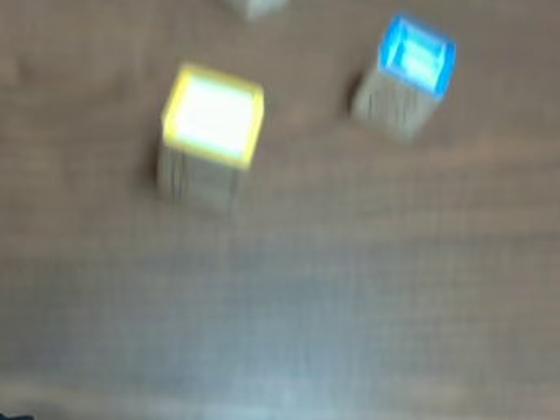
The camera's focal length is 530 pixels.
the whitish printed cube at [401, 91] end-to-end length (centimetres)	4.5
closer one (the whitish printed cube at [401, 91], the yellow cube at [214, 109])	yellow cube
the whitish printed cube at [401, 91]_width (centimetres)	3.0
